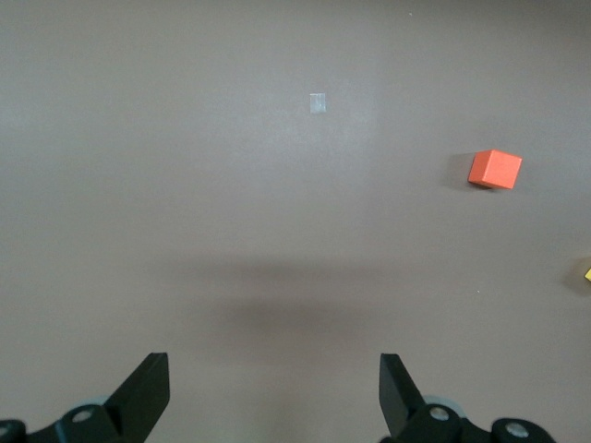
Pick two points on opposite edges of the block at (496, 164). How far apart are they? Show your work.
Physical span ~ 5.4 cm
Edge pixels: (490, 186), (500, 151)
Span in pixels = sqrt((500 - 490)**2 + (186 - 151)**2) = 36 px
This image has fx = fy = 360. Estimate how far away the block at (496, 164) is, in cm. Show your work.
Depth = focal length * physical span / span in pixels = 360 * 5.4 / 36 = 54.0 cm
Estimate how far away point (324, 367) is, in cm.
61.8
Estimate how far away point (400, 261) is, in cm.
59.5
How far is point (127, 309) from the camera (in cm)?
60.2
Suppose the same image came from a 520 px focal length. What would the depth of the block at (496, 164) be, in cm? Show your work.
Depth = focal length * physical span / span in pixels = 520 * 5.4 / 36 = 78.0 cm
